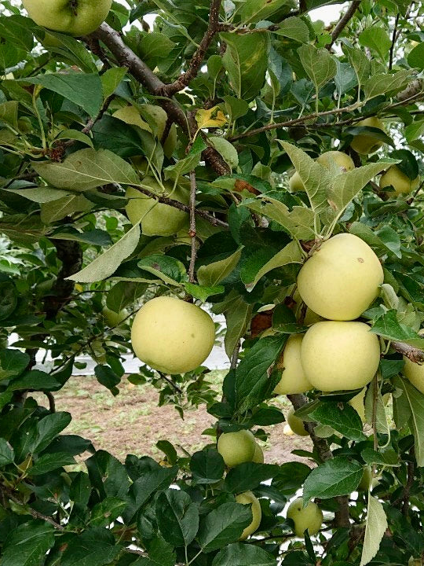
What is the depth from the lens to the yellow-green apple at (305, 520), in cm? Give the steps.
Opposite edges: (301, 497), (301, 537)
Physical size parallel to the image plane: about 11.0 cm
Apparent size = 537 - 497 = 40 px
Focal length: about 600 px
Depth = focal length * physical size / apparent size = 600 * 11.0 / 40 = 165.0 cm
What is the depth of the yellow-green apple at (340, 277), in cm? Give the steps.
Opposite edges: (368, 245), (312, 311)
Physical size parallel to the image plane: about 11.5 cm
Apparent size = sqrt((368 - 312)^2 + (311 - 245)^2) = 87 px
Depth = focal length * physical size / apparent size = 600 * 11.5 / 87 = 79.3 cm
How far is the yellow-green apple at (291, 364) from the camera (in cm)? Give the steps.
Opposite edges: (290, 336), (302, 393)
Physical size parallel to the image plane: about 9.2 cm
Apparent size = sqrt((302 - 290)^2 + (393 - 336)^2) = 58 px
Depth = focal length * physical size / apparent size = 600 * 9.2 / 58 = 95.2 cm
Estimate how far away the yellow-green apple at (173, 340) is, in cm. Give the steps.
Opposite edges: (130, 335), (215, 335)
Physical size parallel to the image plane: about 12.8 cm
Apparent size = 215 - 130 = 85 px
Depth = focal length * physical size / apparent size = 600 * 12.8 / 85 = 90.4 cm
